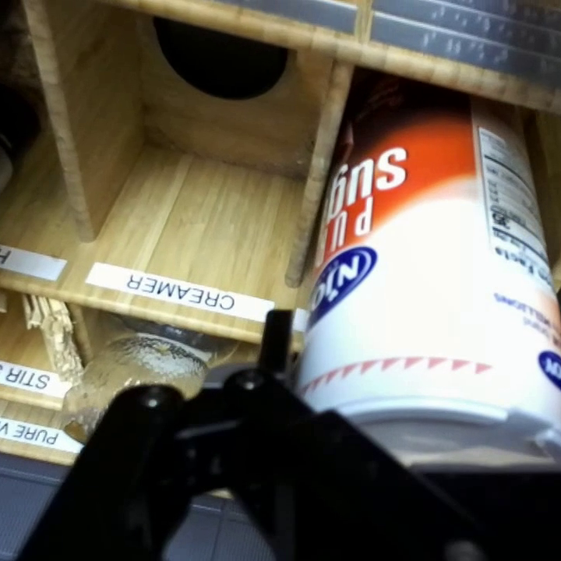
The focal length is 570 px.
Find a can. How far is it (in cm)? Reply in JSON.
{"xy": [432, 295], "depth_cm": 14.1}
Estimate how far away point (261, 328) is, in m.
0.255
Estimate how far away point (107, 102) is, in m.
0.246
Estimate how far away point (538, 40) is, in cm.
18.8
